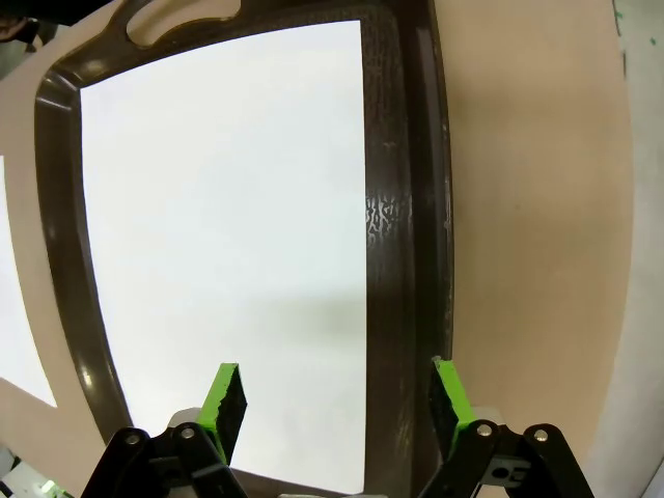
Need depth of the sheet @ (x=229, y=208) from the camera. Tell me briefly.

216 mm or so.

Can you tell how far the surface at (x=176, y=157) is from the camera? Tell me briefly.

I'd estimate 220 mm.

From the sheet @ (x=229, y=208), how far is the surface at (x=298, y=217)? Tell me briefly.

About 44 mm apart.

